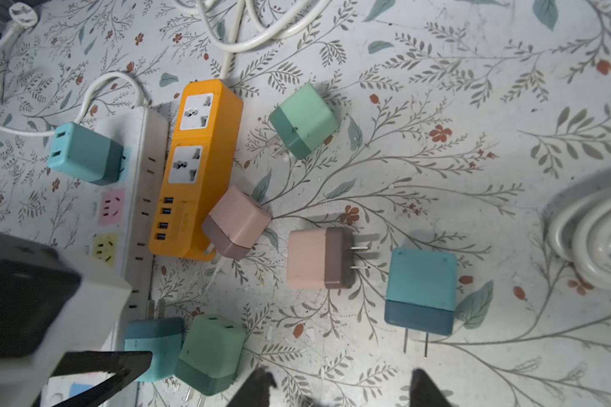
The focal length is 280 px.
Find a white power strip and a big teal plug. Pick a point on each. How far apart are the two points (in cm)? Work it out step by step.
White power strip: at (145, 175), depth ~ 28.6 cm
Big teal plug: at (420, 293), depth ~ 17.2 cm
Gap in the image plane ~ 26.3 cm
Depth gap = 28.6 - 17.2 = 11.4 cm
Straight-line distance = sqrt(gap in the image plane**2 + depth gap**2) = sqrt(26.3**2 + 11.4**2) = 28.7 cm
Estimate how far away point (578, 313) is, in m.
0.166
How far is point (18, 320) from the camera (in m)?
0.092
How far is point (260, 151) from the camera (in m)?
0.270
